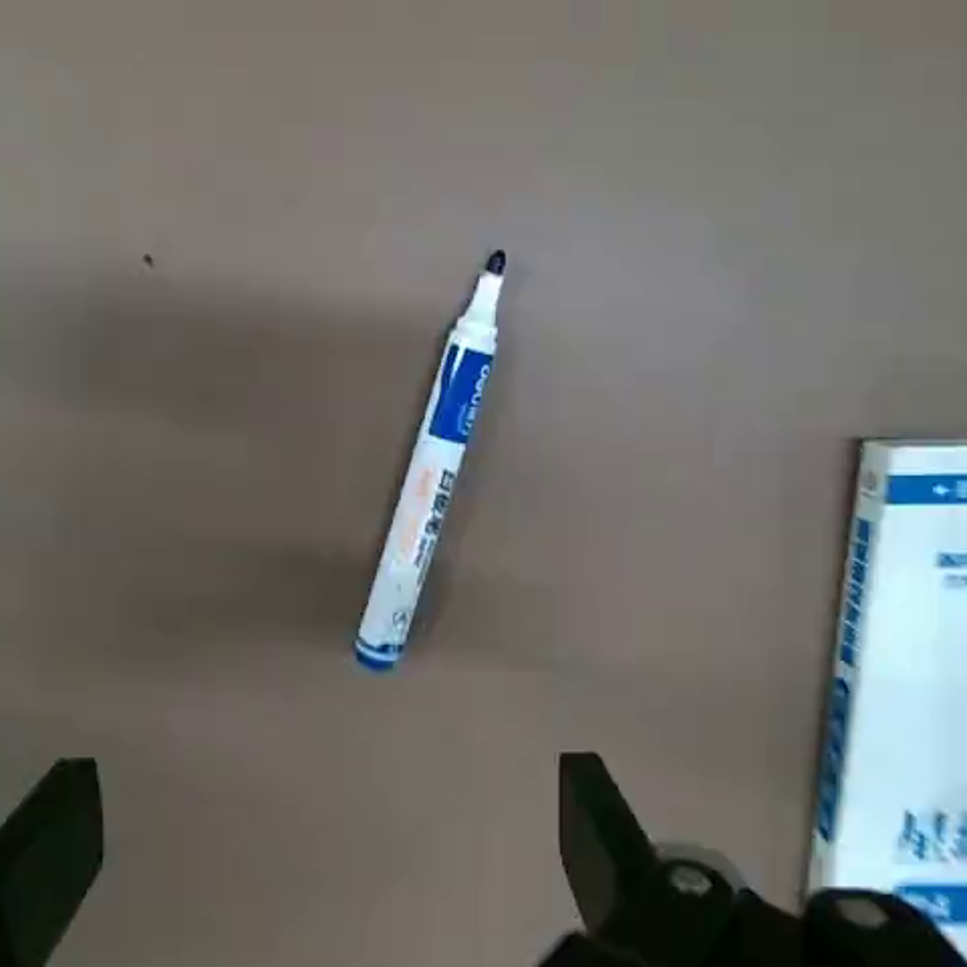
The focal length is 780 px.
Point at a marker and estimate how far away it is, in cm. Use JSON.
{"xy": [472, 341], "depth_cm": 23.3}
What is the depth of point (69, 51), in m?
0.233
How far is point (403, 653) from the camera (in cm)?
26.5
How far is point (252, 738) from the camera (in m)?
0.274
